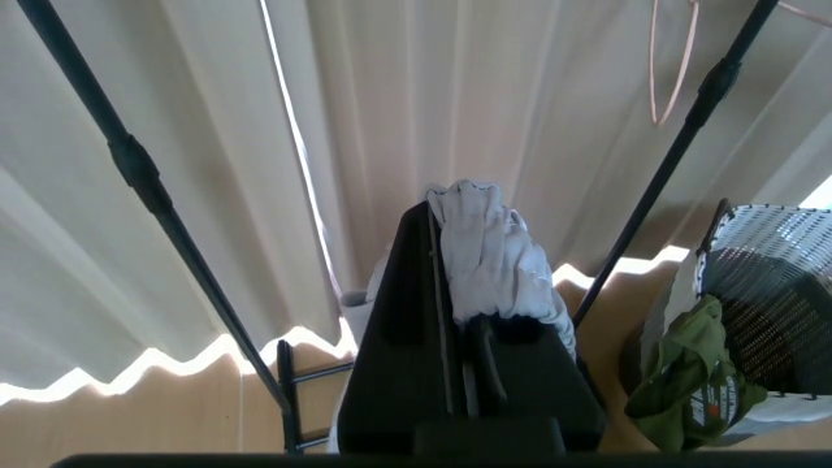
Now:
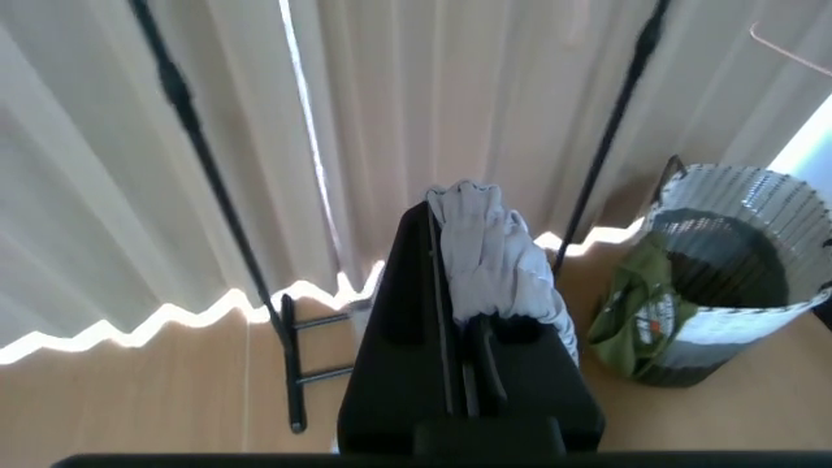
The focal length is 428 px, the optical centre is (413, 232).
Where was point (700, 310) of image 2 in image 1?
[769, 395]
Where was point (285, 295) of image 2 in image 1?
[281, 342]
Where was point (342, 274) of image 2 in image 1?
[344, 320]
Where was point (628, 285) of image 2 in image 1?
[680, 359]
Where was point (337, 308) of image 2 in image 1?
[340, 356]
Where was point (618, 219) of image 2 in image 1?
[645, 249]
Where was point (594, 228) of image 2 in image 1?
[621, 259]
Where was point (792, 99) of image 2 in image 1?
out of view
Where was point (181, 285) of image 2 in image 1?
[162, 333]
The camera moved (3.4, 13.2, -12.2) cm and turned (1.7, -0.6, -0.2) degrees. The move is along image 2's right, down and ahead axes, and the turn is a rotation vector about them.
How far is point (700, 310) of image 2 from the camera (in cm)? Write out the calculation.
Same point in image 1: (769, 395)
Lens distortion: small
Without the rotation = (769, 395) rotated by (-1.7, 0.6, 0.2) degrees = (780, 413)
Shift in y = 413 - 310 = 103 px
Pixels from centre = 413 - 232 = 181 px
Depth = (focal length * move down - pixels from centre * move ahead) / shift = (428 * 13.2 - 181 * (-12.2)) / 103 = (5649.6 - (-2208.2)) / 103 = 7857.8 / 103 = 76.3 cm
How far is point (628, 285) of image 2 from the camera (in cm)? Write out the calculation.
Same point in image 1: (680, 359)
Lens distortion: small
Without the rotation = (680, 359) rotated by (-1.7, 0.6, 0.2) degrees = (688, 375)
Shift in y = 375 - 285 = 90 px
Pixels from centre = 375 - 232 = 143 px
Depth = (focal length * move down - pixels from centre * move ahead) / shift = (428 * 13.2 - 143 * (-12.2)) / 90 = (5649.6 - (-1744.6)) / 90 = 7394.2 / 90 = 82.2 cm
